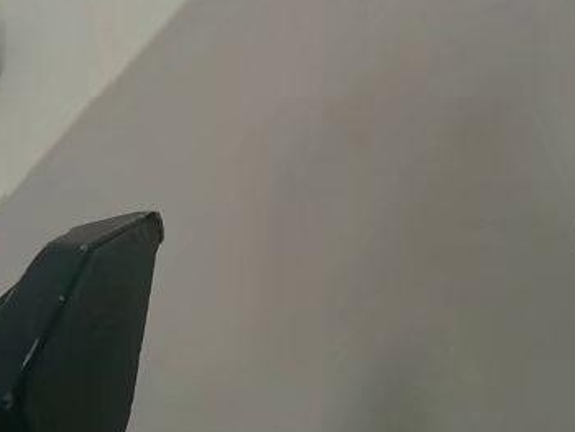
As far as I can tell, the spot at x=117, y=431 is 8 centimeters from the camera.
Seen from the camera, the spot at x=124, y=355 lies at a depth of 8 centimeters.
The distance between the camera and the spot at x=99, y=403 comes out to 8 centimeters.
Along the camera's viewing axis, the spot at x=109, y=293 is 8 centimeters out.
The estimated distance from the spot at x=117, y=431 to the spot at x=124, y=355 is 1 centimeter.
